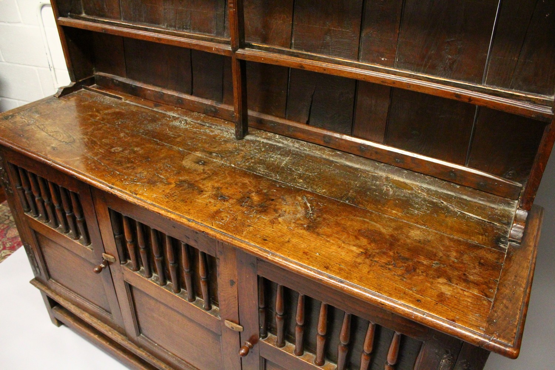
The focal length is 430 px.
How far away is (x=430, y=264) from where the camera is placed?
2.99 ft

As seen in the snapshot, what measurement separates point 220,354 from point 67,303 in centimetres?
81

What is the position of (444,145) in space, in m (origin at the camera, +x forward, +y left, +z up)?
(1.18, -0.45, 0.11)

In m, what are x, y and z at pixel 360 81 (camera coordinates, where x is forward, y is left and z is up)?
(1.23, -0.23, 0.29)

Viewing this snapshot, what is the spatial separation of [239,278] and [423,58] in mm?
731

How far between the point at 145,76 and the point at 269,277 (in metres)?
1.02

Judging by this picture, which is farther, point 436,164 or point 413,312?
point 436,164

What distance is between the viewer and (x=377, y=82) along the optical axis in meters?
1.07

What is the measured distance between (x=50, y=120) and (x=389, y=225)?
47.6 inches

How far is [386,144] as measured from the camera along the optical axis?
1.26m

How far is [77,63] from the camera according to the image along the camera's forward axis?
1723 mm

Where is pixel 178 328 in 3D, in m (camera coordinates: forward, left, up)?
(1.44, 0.33, -0.48)

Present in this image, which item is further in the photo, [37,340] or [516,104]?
[37,340]

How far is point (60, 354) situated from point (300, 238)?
1406 millimetres

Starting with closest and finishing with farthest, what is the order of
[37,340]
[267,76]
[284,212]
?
[284,212] < [267,76] < [37,340]

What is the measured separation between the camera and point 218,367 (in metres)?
1.41

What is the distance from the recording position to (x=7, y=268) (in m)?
2.19

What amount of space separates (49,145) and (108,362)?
96cm

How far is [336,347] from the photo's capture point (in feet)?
3.67

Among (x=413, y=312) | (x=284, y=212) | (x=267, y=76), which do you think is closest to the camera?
(x=413, y=312)

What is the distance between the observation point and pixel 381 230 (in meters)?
1.00

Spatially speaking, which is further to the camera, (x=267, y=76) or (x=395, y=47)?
(x=267, y=76)

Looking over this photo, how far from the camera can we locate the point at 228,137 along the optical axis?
4.64 feet
